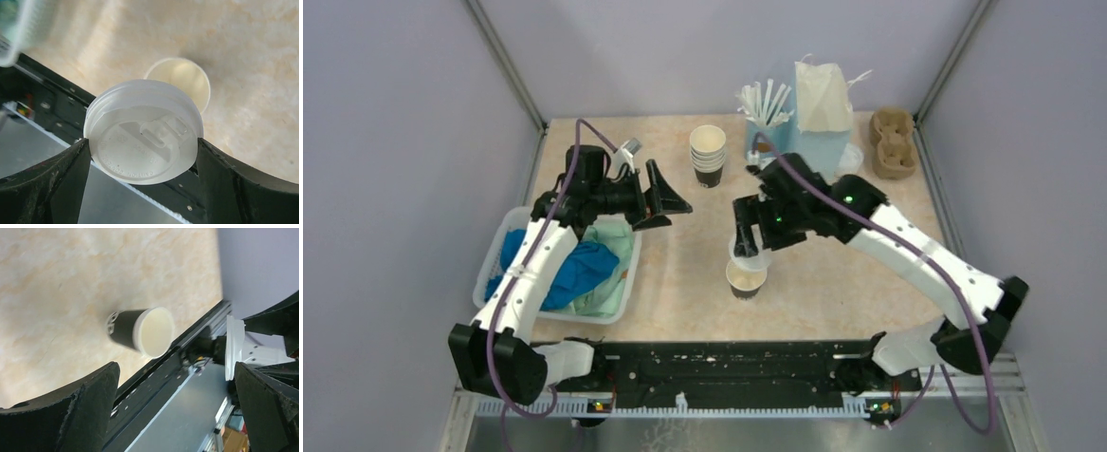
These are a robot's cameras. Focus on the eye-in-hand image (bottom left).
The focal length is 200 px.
Q: How far must the fingertips go to be at the cup at (140, 331)?
[1] 11.5 cm
[2] 17.7 cm
A: 2
Q: how far to the lid at (234, 347) from the fingertips
[1] 7.6 cm
[2] 11.8 cm
A: 2
